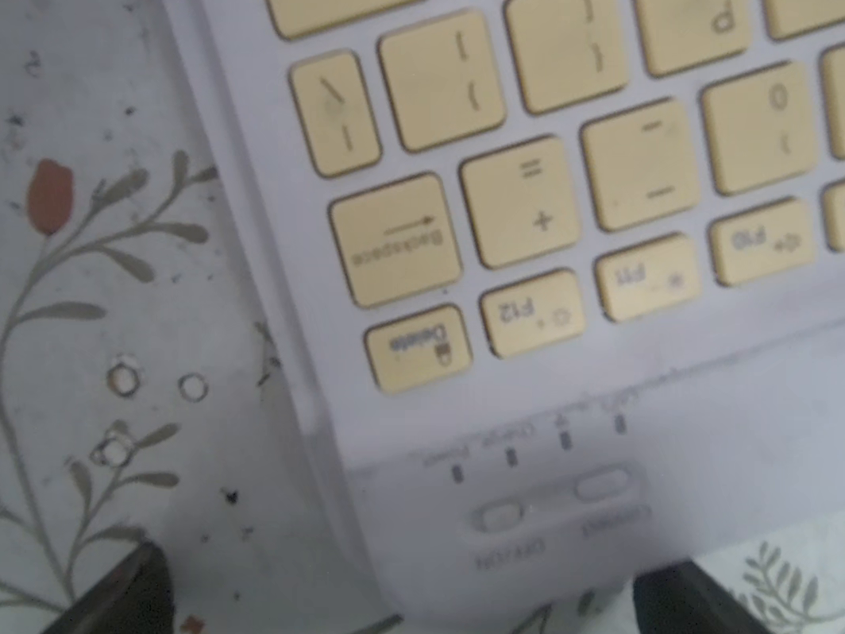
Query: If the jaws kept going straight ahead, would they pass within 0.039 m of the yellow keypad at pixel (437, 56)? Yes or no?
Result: No
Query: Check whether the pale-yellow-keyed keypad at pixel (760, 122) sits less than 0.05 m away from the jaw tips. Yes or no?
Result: No
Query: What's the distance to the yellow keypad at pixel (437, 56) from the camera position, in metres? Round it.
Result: 0.07 m
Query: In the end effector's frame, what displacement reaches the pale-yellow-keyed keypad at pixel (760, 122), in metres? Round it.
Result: Right: 0.05 m, up: 0.07 m, forward: 0.02 m
